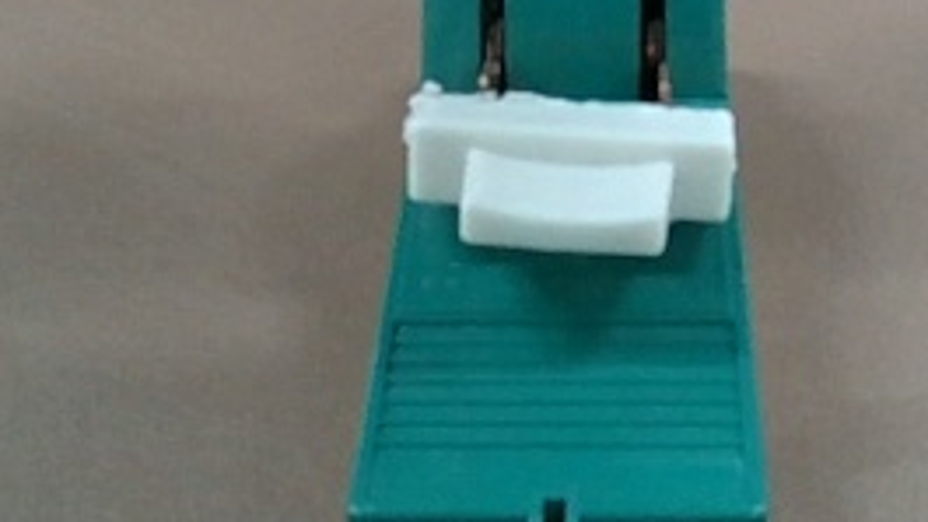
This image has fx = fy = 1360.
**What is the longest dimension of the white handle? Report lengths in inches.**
1.4

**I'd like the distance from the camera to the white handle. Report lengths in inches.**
6.0

